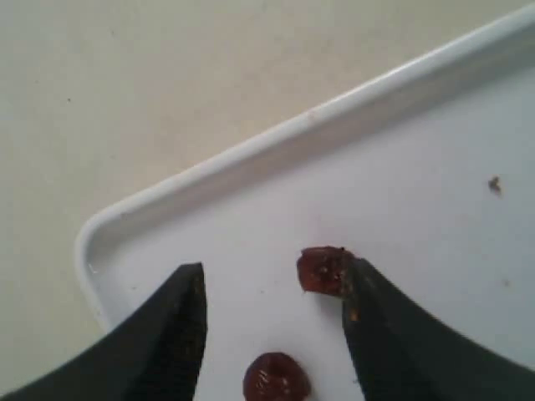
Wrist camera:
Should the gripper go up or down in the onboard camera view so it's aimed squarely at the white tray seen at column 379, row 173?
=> up
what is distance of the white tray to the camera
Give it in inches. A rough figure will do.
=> approx. 7 in
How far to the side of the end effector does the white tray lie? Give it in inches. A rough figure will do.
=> right by 2 in
